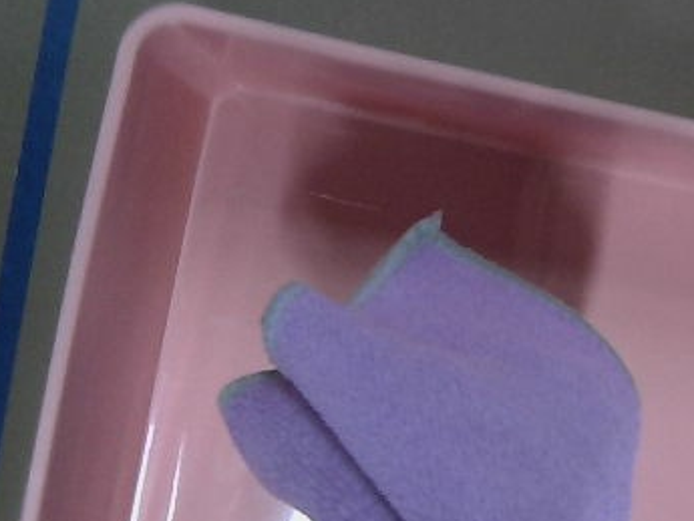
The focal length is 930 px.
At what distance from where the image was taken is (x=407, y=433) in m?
0.193

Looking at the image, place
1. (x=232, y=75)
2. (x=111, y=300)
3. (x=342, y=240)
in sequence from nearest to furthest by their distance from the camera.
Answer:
(x=111, y=300), (x=232, y=75), (x=342, y=240)

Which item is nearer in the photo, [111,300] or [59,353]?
[59,353]

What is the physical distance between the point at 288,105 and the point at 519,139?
0.082 meters

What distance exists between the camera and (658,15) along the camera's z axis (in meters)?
0.332

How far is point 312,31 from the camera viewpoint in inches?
12.99

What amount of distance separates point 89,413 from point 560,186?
0.177 m

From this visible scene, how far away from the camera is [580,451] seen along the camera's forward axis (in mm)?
198

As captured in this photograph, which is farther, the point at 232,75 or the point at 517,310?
the point at 232,75

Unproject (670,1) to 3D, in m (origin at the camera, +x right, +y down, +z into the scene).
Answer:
(0.120, -0.096, 0.332)

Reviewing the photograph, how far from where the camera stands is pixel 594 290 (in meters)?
0.340

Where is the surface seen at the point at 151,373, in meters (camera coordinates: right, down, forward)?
(-0.066, 0.038, 0.326)

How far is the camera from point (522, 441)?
19.5 cm

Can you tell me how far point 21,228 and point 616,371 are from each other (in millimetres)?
215

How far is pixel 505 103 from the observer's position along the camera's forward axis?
0.805 feet

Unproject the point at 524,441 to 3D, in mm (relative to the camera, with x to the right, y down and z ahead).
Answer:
(37, 38, 195)

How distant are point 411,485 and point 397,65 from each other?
10.4 cm

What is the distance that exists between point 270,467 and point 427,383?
39 mm

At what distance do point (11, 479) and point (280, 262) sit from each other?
0.121 m

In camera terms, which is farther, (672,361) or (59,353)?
(672,361)

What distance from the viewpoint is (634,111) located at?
0.233 metres

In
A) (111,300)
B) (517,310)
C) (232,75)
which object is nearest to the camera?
(517,310)

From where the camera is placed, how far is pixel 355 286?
1.103 feet
